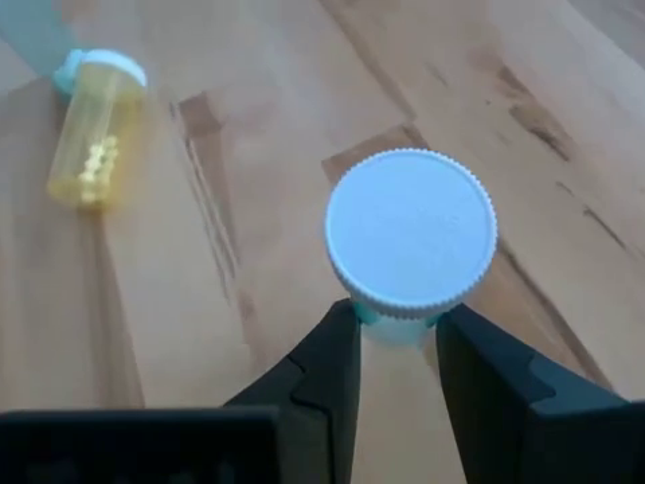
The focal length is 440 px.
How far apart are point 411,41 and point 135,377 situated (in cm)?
17.5

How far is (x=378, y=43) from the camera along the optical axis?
19.4cm

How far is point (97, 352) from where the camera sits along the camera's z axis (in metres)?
0.161

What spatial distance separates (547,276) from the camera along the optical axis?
0.447 ft

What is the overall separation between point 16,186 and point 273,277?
5.19 inches

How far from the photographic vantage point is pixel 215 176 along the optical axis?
182mm

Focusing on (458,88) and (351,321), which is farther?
(458,88)

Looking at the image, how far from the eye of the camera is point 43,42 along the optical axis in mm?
247

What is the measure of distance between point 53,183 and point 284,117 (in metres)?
0.096

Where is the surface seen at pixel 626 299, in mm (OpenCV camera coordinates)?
(95, 18, 128)

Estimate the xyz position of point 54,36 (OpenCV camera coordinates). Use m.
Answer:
(-0.144, -0.111, 0.248)

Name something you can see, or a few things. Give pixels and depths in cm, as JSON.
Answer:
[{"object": "green bottle", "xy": [411, 231], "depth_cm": 6.6}, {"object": "yellow bottle", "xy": [93, 128], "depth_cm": 19.1}]

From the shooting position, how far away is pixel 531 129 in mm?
159

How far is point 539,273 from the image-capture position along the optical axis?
0.137 metres

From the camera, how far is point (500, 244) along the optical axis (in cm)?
14.4

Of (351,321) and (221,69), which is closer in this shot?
(351,321)

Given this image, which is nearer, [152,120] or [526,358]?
[526,358]

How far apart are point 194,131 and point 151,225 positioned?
47 mm
